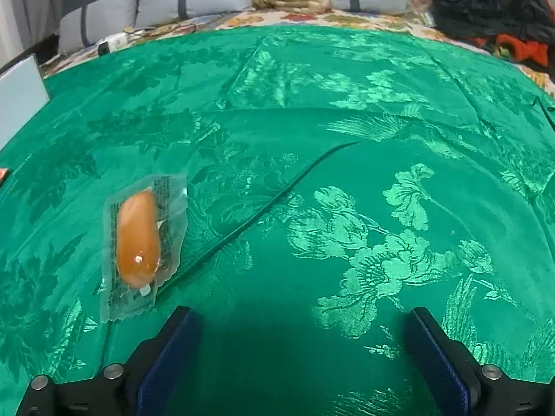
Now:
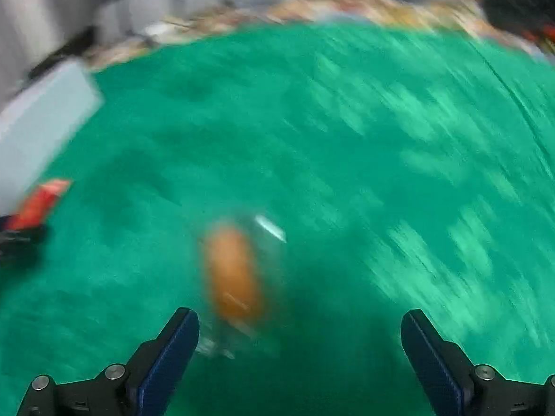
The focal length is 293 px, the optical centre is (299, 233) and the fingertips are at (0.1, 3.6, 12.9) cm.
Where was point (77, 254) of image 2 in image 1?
[20, 238]
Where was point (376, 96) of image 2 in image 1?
[311, 80]
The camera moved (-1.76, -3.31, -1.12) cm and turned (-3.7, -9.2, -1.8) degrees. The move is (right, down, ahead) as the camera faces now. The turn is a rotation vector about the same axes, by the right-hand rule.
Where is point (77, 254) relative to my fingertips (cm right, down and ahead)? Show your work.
In image 1: (20, 238)
Lens distortion: too large to triangulate
Depth by eye ≈ 19.8 cm
Right of the camera ≈ -19.1 cm
Down from the camera ≈ 1.8 cm
From the fingertips = (right, down, depth) − fingertips = (-19.1, 1.8, 19.8) − (0.1, 3.6, 12.9) = (-19.2, -1.8, 6.9) cm
Between the fingers? no
